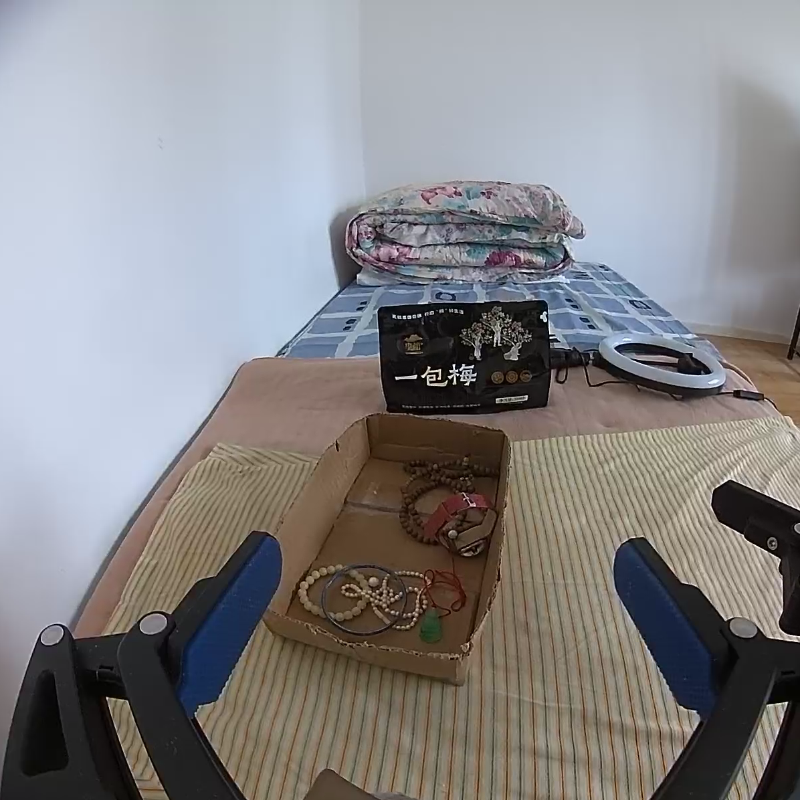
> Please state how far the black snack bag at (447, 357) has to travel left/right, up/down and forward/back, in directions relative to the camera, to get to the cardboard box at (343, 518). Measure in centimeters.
10.7 to the left, 18.6 down, 15.4 back
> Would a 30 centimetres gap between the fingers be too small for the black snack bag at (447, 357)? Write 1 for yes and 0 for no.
0
